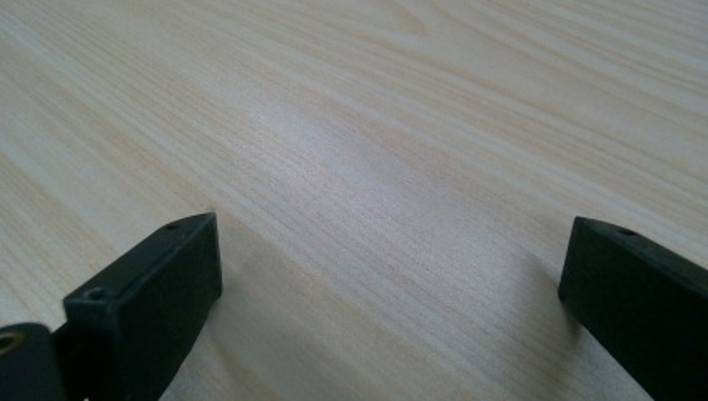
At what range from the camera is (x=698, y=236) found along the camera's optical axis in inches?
4.15

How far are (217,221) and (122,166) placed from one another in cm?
4.0

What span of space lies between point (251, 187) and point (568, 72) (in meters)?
0.12

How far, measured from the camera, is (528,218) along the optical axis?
0.11 metres

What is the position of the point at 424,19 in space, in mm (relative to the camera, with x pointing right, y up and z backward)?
(30, 75, -150)

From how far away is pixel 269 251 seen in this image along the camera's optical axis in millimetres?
104

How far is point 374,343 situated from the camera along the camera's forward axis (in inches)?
3.64

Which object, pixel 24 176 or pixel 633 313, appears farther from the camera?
pixel 24 176

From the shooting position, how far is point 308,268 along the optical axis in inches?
4.00

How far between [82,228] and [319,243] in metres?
0.07

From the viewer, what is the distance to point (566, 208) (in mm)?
110

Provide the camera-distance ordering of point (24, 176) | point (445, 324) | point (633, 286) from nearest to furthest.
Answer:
1. point (633, 286)
2. point (445, 324)
3. point (24, 176)

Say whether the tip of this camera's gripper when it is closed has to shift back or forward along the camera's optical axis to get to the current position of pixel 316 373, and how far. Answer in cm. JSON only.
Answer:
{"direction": "back", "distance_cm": 2.3}

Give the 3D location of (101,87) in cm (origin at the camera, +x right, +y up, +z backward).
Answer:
(-9.3, 4.1, -13.3)

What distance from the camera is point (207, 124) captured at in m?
0.12

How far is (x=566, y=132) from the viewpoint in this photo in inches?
4.84

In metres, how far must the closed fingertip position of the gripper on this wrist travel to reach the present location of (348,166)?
0.02

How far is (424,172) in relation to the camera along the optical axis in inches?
4.55

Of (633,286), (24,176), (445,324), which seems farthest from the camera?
(24,176)

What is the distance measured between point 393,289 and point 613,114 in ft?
0.33

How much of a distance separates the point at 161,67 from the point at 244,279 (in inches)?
3.62

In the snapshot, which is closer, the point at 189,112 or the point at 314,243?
the point at 314,243

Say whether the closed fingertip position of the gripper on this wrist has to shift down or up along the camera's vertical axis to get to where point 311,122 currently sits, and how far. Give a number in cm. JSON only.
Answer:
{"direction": "up", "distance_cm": 3.3}

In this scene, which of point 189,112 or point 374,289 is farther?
point 189,112

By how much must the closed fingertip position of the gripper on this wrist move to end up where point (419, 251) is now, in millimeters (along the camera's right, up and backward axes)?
(10, -8, 9)

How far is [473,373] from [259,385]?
0.05 m

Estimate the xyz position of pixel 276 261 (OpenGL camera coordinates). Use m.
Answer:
(-0.022, -0.017, -0.102)
